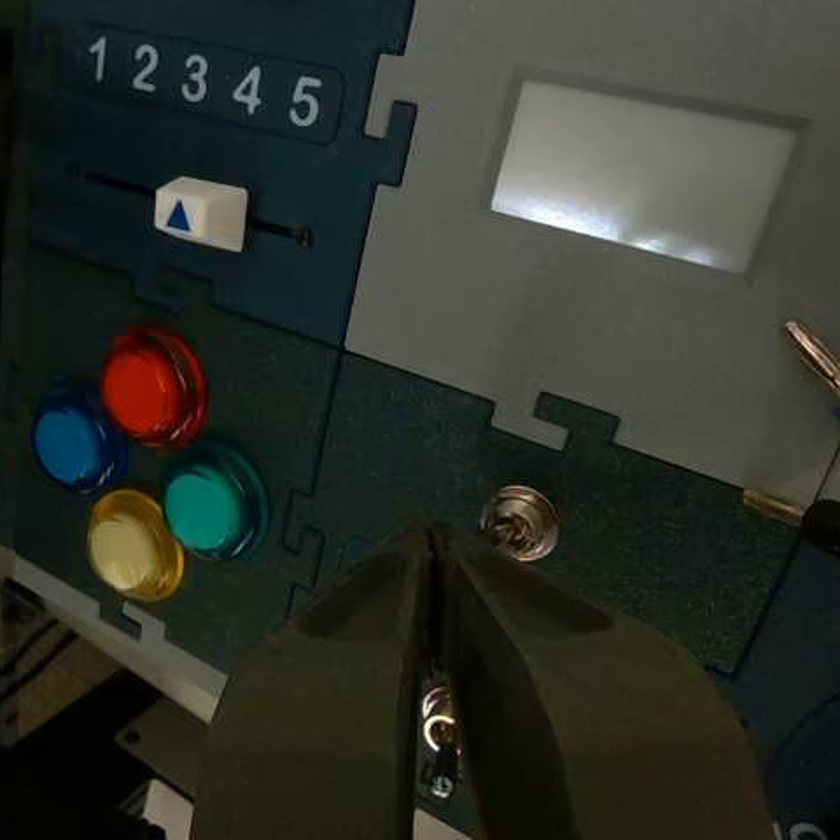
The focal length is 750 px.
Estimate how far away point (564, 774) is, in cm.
6.9
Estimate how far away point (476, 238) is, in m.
0.152
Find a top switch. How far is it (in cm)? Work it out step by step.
Pixel: (200, 210)
Endpoints: (156, 203), (245, 221)
Size in pixels = sqrt((245 - 156)^2 + (221 - 203)^2) = 91 px
Actual size ≈ 2.0 cm
Depth = focal length * actual size / size in pixels = 750 * 2.0 / 91 = 16.5 cm
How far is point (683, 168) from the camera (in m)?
0.134
